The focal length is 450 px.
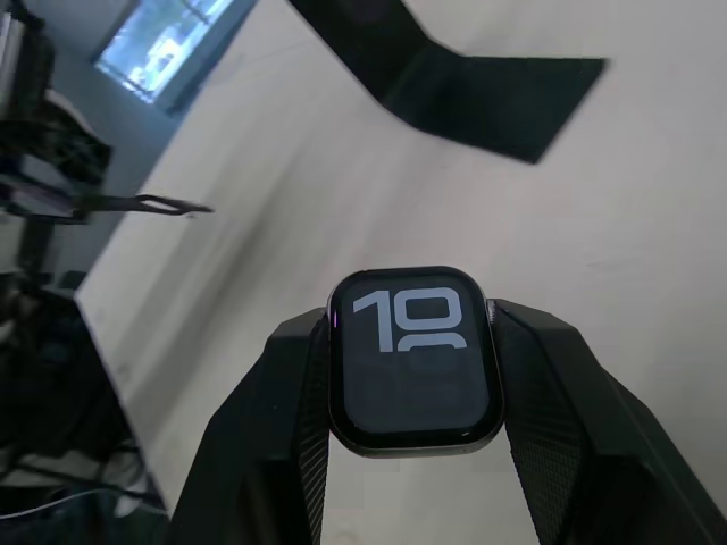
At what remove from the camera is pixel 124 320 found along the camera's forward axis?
0.46 meters

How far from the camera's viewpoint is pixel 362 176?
28.6cm

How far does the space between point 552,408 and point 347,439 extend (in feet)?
0.12

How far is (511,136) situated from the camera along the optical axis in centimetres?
21.5

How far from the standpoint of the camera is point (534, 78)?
22.3cm

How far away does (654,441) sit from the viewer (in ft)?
0.20

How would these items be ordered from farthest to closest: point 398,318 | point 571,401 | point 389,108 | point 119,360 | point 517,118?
point 119,360 → point 389,108 → point 517,118 → point 398,318 → point 571,401

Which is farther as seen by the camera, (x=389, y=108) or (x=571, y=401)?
(x=389, y=108)

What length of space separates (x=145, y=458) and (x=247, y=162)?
269mm

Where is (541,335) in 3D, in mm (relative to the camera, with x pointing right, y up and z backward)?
(32, -11, -79)

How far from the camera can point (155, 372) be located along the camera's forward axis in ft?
1.17

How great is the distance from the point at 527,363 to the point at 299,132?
34.2 centimetres

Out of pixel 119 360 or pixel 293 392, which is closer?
pixel 293 392

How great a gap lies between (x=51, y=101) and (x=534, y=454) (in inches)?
9.51

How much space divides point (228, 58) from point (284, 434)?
2.460ft

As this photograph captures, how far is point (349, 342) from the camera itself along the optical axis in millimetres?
89

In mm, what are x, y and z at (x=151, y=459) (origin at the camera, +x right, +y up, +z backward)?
(-143, -126, -300)

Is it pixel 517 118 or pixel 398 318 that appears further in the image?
pixel 517 118

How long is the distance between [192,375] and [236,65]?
1.633 ft

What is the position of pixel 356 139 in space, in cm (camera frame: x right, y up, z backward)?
(-0.5, 9.4, -31.4)

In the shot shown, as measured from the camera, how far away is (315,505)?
7.4 cm

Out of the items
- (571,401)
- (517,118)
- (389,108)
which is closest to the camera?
(571,401)

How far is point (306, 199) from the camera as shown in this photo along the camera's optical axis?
12.63 inches
